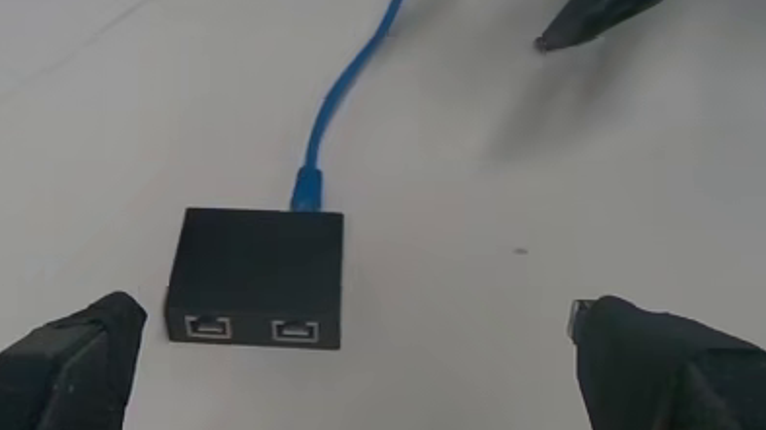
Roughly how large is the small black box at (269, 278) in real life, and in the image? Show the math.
True size: about 5.4 cm
Edges: (171, 274), (342, 281)
Size in pixels = sqrt((342 - 171)^2 + (281 - 274)^2) = 171 px
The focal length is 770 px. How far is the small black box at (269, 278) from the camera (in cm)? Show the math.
Distance = focal length * true size / size in pixels = 770 * 5.4 / 171 = 24.3 cm
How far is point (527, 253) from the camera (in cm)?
25.4
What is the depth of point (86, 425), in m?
0.079
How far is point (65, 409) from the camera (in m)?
0.074
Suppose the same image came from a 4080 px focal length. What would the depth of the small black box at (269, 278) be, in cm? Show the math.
Distance = focal length * true size / size in pixels = 4080 * 5.4 / 171 = 128.8 cm
